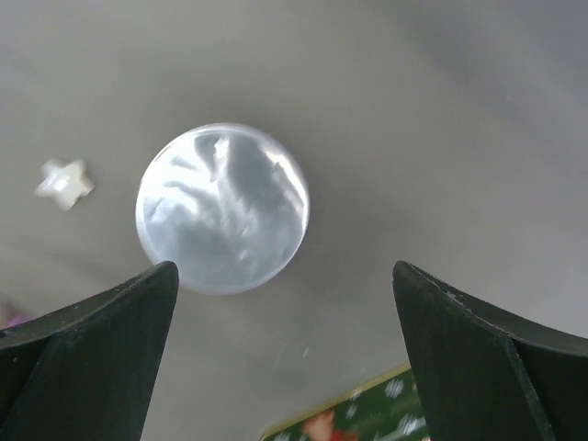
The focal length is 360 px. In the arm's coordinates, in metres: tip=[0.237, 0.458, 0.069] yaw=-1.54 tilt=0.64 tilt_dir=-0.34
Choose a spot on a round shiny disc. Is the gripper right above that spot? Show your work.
Round shiny disc: pixel (221, 210)
Spot straight below the gripper: (260, 233)
Gap right in the picture: about -0.021 m
Gap up in the picture: about 0.014 m
Picture right, in the arm's axes = (cos(yaw), sin(yaw)) = (cos(-1.54), sin(-1.54)) = (0.031, -1.000)
Picture up, in the arm's axes = (-sin(yaw), cos(yaw)) = (1.000, 0.031)
Move = gap right * picture right + gap up * picture up = -0.021 * (0.031, -1.000) + 0.014 * (1.000, 0.031) = (0.013, 0.021) m
Goal = tip + move = (0.237, 0.458) + (0.013, 0.021) = (0.250, 0.479) m
Length of the move = sqrt(0.013^2 + 0.021^2) = 0.025 m
Lined up (within 0.02 m)? 0.025 >= 0.02, so no
